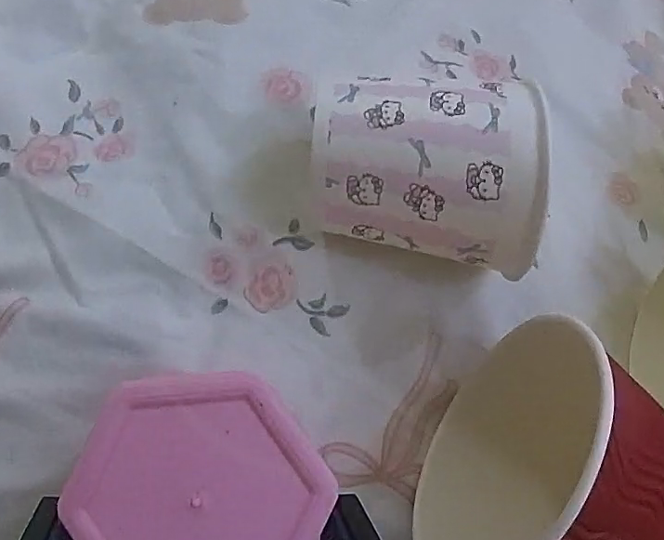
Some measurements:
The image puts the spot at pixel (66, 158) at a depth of 7.8 inches.
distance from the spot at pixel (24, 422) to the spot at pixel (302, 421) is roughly 3.7 inches
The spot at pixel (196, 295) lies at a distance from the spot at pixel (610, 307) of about 6.7 inches.
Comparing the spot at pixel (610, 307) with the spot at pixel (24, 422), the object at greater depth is the spot at pixel (610, 307).
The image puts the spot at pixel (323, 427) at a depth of 7.4 inches.
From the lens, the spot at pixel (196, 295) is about 7.6 inches away.
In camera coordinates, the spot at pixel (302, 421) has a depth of 7.4 inches.
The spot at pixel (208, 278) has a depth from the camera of 7.7 inches.
